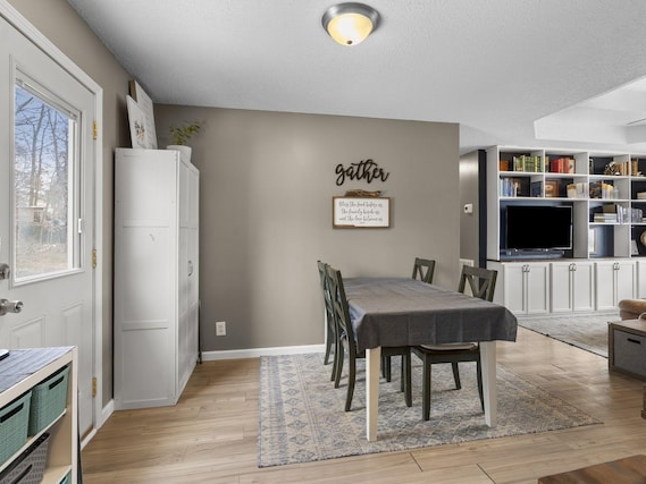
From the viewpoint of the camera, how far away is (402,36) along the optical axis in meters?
2.30

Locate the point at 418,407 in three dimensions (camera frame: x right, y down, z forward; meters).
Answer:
(0.64, 1.11, 2.53)

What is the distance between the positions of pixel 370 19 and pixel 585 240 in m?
4.89

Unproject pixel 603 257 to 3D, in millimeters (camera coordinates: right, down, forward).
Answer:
(4087, 232, 5442)

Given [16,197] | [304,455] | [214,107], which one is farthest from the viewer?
[214,107]

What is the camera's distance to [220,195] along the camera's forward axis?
3583 millimetres

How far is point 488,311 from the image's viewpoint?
218 centimetres

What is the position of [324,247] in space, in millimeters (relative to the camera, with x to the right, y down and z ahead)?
(14, 56, 3768)

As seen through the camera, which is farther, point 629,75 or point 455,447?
point 629,75

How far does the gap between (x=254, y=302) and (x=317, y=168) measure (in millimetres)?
1433

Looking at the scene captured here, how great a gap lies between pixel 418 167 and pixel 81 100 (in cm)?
295

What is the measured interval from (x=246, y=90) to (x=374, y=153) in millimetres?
1400

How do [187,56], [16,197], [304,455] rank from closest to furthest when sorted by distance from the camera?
[16,197] < [304,455] < [187,56]

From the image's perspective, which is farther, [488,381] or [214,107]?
[214,107]

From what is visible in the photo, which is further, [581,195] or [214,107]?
[581,195]

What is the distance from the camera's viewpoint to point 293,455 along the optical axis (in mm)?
2036

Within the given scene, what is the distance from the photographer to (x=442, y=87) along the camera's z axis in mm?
3071

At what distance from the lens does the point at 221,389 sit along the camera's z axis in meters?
2.92

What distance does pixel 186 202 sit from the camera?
9.61ft

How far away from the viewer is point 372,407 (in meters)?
2.14

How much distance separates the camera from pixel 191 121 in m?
3.53

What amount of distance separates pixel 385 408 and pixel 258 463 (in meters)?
0.92

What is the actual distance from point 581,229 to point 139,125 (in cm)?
568
